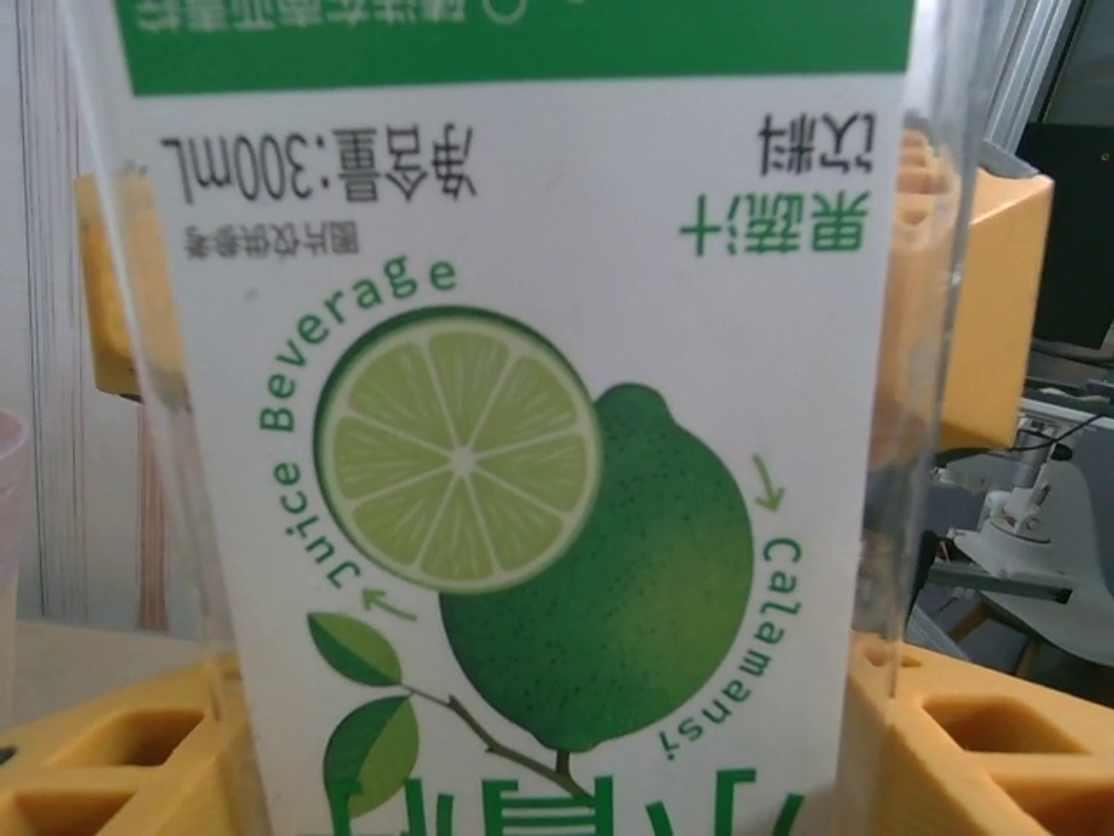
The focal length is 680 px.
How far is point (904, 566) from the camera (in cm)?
6.2
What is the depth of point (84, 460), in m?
0.714
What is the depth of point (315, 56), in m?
0.048
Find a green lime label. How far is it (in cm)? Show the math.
Position in the image: (183, 44)
Edges: (126, 47), (907, 47)
Size in the image = 907 - 126 = 781 px
True size ≈ 5.6 cm
Depth = focal length × true size / size in the image = 680 × 5.6 / 781 = 4.9 cm
